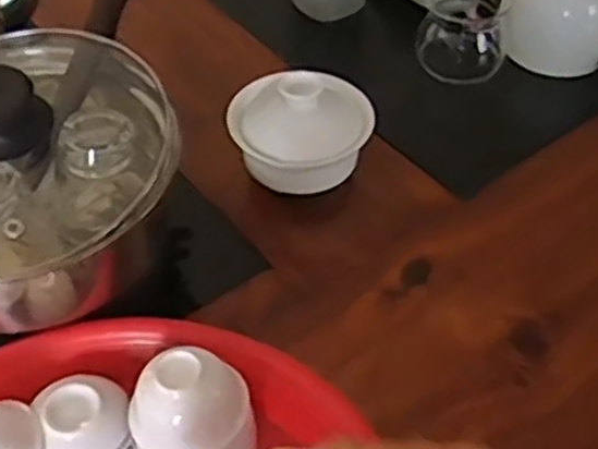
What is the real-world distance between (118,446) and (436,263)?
202 millimetres

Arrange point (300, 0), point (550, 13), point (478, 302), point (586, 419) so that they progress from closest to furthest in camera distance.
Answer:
1. point (586, 419)
2. point (478, 302)
3. point (550, 13)
4. point (300, 0)

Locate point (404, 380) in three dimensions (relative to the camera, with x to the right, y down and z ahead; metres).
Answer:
(0.054, 0.079, 0.425)

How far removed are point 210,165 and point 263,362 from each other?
15.9 cm

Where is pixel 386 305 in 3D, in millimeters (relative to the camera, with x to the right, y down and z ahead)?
(48, 44, 458)

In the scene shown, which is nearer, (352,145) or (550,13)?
(352,145)

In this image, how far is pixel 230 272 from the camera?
666mm

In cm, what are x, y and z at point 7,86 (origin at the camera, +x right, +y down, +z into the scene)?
(-13.5, -6.4, 38.1)

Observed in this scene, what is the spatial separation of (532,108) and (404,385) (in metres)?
0.25

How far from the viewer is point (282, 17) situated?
2.169ft

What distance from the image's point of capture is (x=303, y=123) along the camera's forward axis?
0.47 metres

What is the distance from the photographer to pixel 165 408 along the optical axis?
0.35 metres

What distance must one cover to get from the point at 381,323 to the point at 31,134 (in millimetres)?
205

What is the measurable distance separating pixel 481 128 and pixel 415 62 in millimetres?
75

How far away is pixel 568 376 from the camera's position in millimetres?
431

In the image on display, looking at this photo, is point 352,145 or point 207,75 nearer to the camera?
point 352,145

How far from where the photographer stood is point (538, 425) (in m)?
0.41

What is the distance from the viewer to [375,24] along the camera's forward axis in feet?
2.09

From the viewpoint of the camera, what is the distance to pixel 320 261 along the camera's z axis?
47.9cm

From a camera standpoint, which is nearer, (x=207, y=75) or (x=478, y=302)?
(x=478, y=302)

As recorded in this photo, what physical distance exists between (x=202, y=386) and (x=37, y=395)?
0.09m

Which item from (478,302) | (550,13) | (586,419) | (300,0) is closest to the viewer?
(586,419)

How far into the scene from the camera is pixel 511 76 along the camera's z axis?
0.59m
